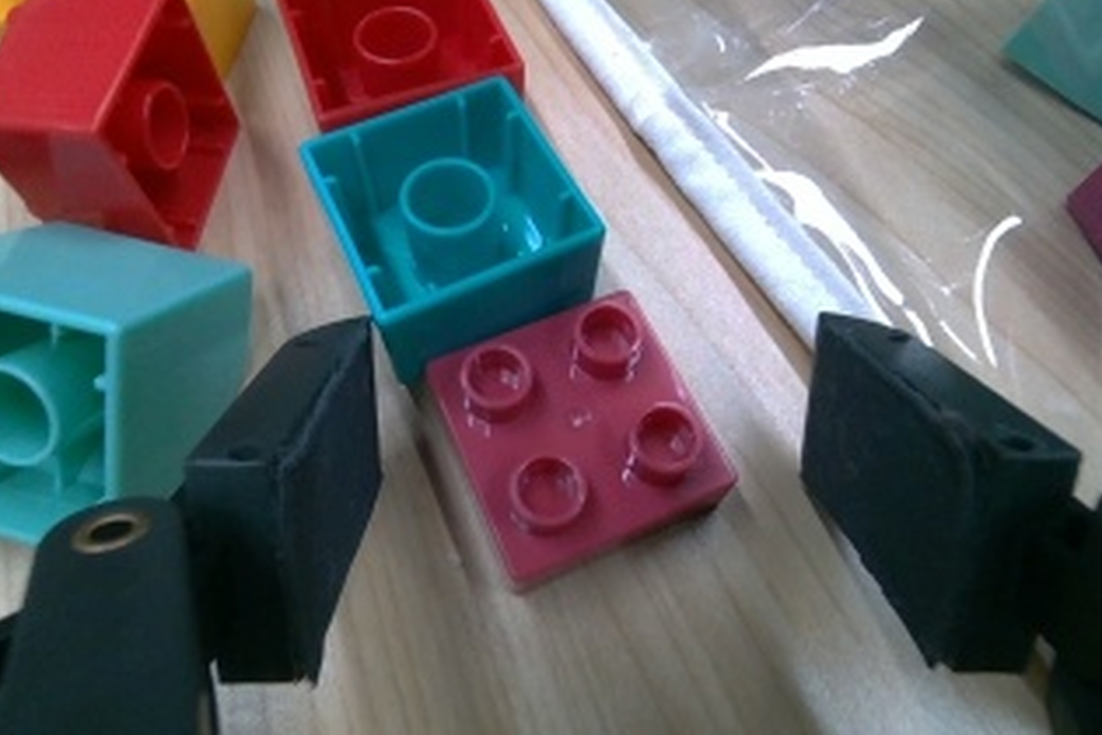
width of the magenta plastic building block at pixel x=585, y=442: 3.1 centimetres
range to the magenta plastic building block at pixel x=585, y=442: 9.7 centimetres
